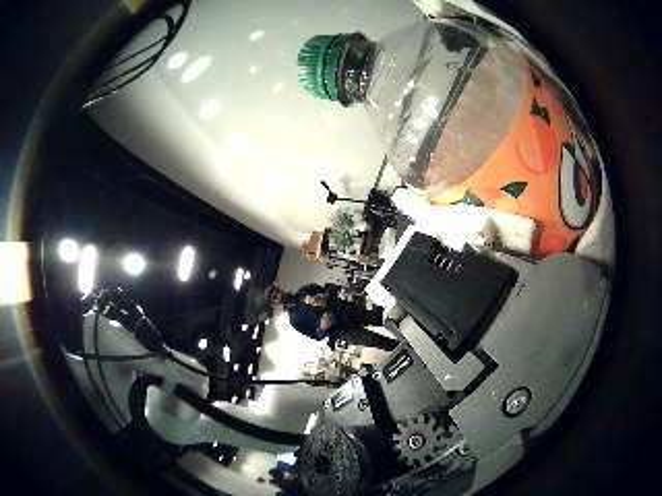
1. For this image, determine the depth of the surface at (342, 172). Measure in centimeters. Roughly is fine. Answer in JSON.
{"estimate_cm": 119}
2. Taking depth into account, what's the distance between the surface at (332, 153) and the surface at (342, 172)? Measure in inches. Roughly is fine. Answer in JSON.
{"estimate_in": 8}
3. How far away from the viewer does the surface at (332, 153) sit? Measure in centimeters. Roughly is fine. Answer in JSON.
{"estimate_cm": 101}
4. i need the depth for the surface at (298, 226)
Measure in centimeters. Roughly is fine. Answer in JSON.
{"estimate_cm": 299}
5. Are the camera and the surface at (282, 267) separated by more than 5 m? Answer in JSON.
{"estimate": true}
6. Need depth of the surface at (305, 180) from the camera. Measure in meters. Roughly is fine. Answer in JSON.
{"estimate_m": 1.44}
